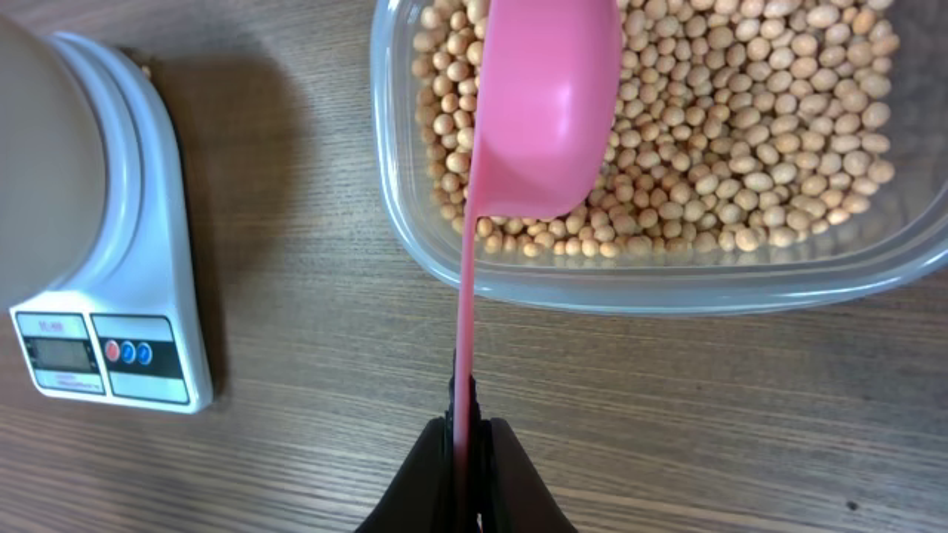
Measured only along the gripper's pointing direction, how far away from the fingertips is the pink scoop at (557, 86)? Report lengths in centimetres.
5.3

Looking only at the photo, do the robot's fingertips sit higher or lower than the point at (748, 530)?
higher

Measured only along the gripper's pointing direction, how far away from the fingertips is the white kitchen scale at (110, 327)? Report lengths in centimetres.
16.9

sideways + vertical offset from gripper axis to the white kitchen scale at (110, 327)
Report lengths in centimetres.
21.5 to the left and 8.0 down

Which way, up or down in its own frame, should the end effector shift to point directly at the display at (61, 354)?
down

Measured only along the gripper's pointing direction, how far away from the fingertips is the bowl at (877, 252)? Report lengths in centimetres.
3.5

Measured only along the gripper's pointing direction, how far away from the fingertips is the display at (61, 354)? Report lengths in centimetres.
18.1

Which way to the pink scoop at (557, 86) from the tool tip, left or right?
right

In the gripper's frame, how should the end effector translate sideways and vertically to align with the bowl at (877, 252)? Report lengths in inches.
3.9 to the right and 1.0 up

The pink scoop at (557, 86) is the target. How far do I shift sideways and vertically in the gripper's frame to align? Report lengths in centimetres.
2.1 to the right and 6.2 up

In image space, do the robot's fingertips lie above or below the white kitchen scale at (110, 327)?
below

